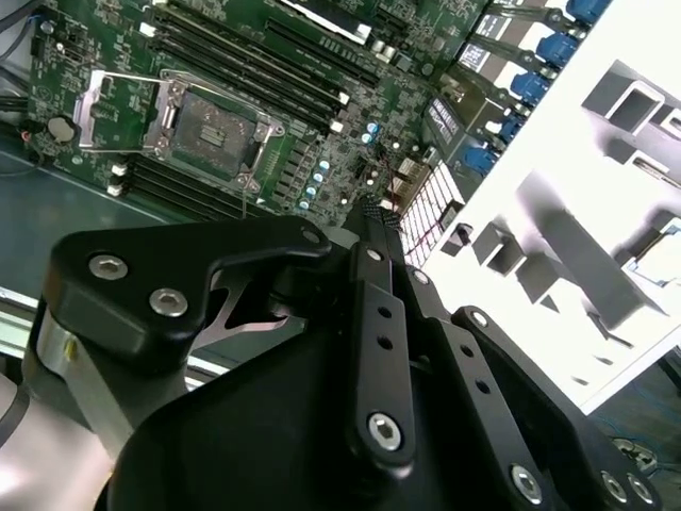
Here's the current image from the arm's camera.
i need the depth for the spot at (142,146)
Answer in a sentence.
From where the picture was taken, the spot at (142,146) is about 13.8 inches away.
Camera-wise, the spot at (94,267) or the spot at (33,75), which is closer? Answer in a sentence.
In the comparison between the spot at (94,267) and the spot at (33,75), the closer to the camera is the spot at (94,267).
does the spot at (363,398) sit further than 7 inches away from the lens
no
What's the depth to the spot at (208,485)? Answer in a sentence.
In this image, the depth of the spot at (208,485) is roughly 2.1 inches.
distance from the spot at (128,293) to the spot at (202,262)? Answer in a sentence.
The vector from the spot at (128,293) to the spot at (202,262) has a length of 0.7 inches.
